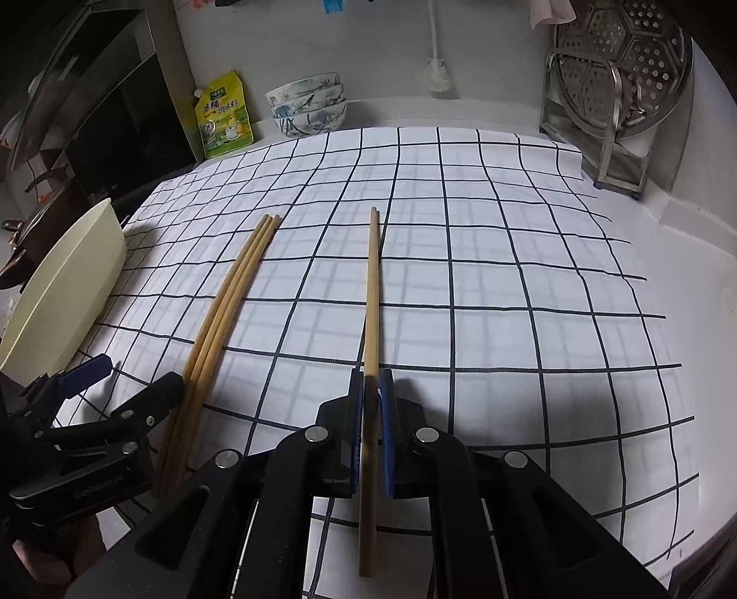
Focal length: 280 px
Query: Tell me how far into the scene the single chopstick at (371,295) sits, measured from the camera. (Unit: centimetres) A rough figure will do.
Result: I'd say 16 cm.
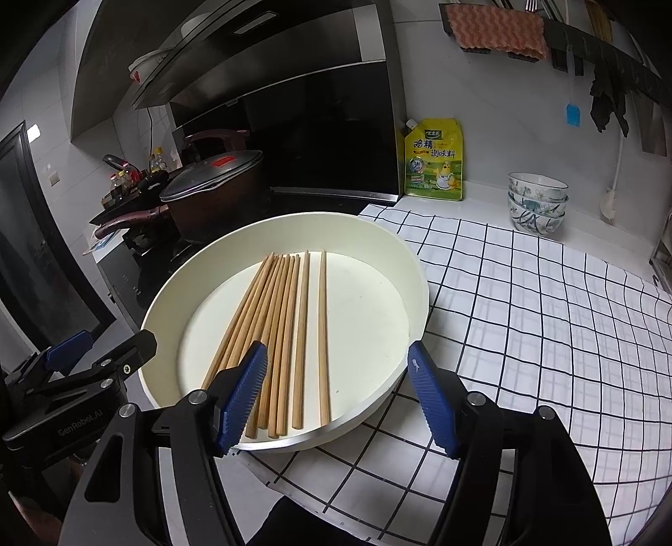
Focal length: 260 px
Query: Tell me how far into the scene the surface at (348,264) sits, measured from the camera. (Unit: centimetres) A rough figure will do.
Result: I'd say 32 cm.
